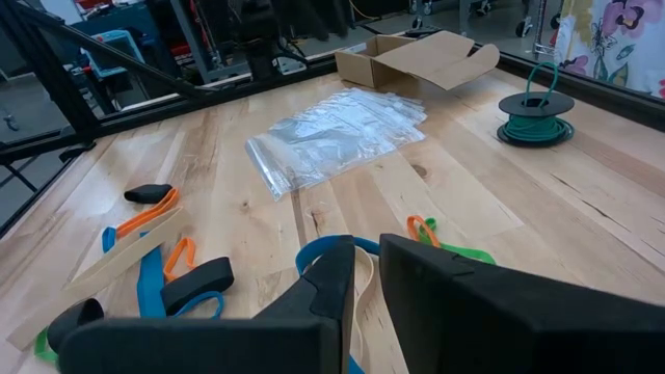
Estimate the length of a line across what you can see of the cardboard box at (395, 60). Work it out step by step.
Actual span ≈ 25.8 cm
Edges: (337, 60), (498, 60)
Apparent span = 498 - 337 = 161 px
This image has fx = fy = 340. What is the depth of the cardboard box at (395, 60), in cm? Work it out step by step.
Distance from the camera = focal length * actual span / apparent span = 340 * 25.8 / 161 = 54.5 cm
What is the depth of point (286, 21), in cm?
45.0
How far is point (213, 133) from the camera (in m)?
0.548
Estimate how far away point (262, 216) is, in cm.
33.9
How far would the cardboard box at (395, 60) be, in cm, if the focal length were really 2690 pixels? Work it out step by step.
Distance from the camera = focal length * actual span / apparent span = 2690 * 25.8 / 161 = 431.1 cm
